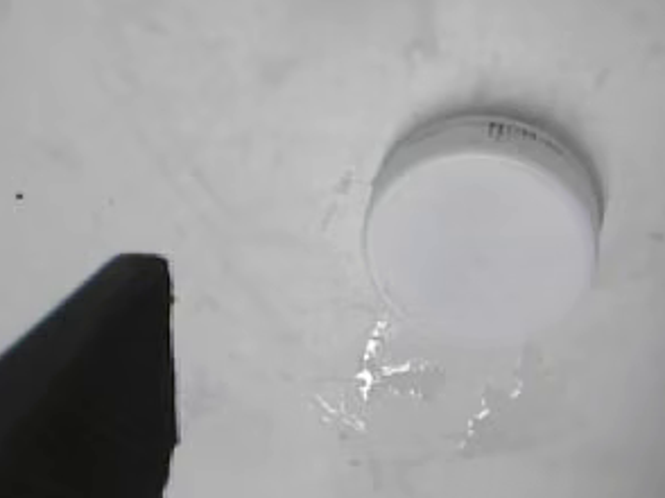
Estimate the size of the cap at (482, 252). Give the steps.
True size ~ 4.0 cm
Opposite edges: (482, 109), (482, 347)
Size in the image = 347 - 109 = 238 px
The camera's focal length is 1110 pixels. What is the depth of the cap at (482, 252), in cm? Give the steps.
Distance = focal length * true size / size in the image = 1110 * 4.0 / 238 = 18.7 cm
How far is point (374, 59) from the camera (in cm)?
18.0
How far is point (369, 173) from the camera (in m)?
0.19
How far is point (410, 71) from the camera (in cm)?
18.0
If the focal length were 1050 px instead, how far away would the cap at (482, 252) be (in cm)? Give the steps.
Distance = focal length * true size / size in the image = 1050 * 4.0 / 238 = 17.6 cm
